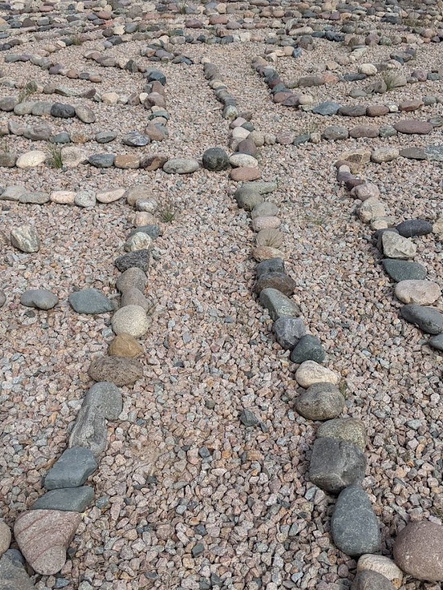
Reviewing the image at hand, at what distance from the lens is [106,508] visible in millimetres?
3105

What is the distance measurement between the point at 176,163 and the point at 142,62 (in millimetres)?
3897

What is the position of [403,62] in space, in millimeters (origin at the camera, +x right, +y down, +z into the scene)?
(2333, -2974, 9428)

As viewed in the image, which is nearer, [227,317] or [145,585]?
[145,585]

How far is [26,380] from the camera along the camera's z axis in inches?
151

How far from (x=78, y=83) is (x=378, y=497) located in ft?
23.4

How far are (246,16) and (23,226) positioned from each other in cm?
825

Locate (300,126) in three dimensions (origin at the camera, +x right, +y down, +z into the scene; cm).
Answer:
(80, -171, 751)

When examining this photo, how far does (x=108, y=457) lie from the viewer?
3.37m

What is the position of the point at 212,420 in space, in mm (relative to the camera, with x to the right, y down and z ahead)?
(-42, 589, 3559)

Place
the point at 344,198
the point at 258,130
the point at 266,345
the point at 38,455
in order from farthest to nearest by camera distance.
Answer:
the point at 258,130 > the point at 344,198 > the point at 266,345 > the point at 38,455

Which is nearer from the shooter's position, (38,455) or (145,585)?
(145,585)

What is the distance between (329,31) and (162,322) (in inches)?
312

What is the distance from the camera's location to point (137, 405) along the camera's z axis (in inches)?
145

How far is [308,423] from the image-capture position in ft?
11.5

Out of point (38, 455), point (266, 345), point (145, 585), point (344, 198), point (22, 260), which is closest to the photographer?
point (145, 585)

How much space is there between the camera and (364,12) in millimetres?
12263

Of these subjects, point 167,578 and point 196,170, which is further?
point 196,170

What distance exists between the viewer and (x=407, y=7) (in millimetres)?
12738

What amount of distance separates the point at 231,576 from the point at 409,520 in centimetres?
74

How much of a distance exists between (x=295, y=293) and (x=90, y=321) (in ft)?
4.08

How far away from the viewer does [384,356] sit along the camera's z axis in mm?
3953

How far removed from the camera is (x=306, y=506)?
3065 mm
